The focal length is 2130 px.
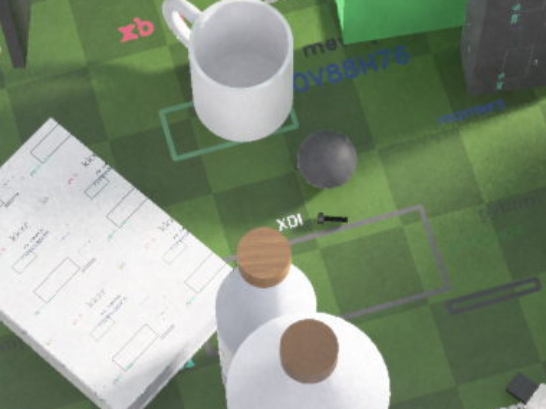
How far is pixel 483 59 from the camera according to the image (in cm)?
141.1

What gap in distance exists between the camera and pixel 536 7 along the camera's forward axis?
53.07 inches

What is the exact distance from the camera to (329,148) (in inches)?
55.50

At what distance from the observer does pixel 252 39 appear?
4.770 ft

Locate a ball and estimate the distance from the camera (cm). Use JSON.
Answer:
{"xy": [326, 160], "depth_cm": 140.8}

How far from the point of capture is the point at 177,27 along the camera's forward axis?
57.10 inches

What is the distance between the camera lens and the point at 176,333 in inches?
54.01

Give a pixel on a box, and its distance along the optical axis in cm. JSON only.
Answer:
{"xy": [542, 9], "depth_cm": 135.1}

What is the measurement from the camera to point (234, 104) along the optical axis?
54.95 inches
